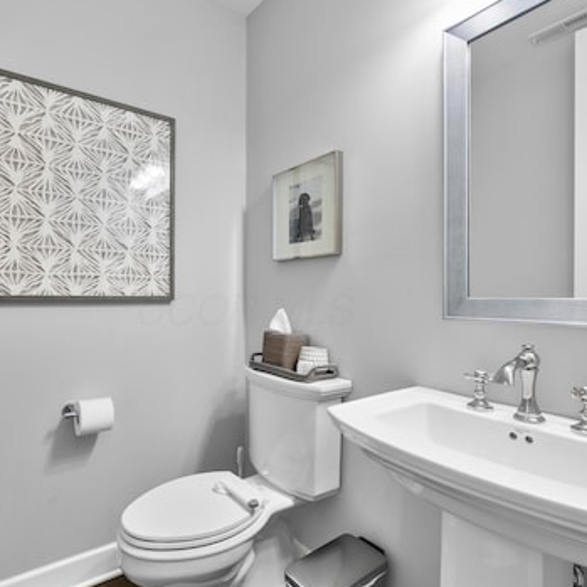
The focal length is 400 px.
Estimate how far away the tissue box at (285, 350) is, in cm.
149.4
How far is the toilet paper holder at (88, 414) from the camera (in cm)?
148.6
